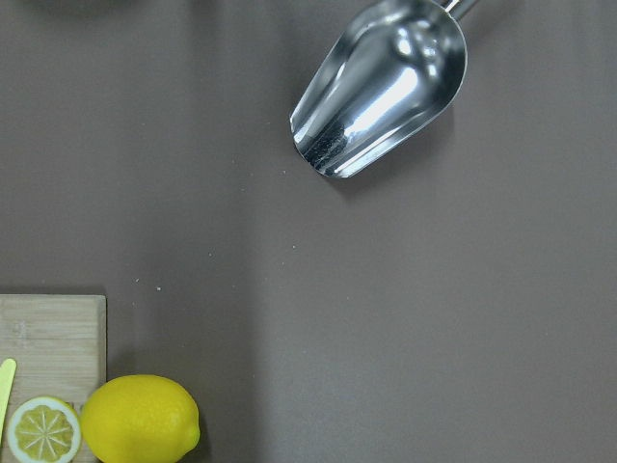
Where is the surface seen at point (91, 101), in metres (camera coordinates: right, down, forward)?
(-0.186, -0.109, 0.380)

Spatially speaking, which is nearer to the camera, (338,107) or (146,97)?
(338,107)

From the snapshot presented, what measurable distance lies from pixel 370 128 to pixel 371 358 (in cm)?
18.6

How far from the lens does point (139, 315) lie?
14.76 inches

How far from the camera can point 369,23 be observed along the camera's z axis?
342 mm

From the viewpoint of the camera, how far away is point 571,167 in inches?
14.44

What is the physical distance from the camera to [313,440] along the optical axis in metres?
0.369

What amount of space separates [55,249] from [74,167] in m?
0.072

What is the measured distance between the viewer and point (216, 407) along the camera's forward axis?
37.1 cm

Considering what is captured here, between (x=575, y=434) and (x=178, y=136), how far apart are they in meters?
0.410

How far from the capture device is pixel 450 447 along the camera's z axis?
0.366 m

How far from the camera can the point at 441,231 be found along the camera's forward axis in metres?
0.369

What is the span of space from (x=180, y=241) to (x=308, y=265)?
0.110m

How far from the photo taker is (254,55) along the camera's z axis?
376 mm

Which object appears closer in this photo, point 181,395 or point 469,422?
point 181,395

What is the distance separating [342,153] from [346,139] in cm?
1.2

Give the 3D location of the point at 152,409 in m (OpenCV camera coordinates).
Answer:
(-0.113, 0.130, 0.322)

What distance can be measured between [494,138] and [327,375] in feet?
0.788

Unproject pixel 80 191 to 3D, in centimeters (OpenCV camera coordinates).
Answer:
(-19.5, -3.3, 37.9)

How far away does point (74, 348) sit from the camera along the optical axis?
36.0 cm
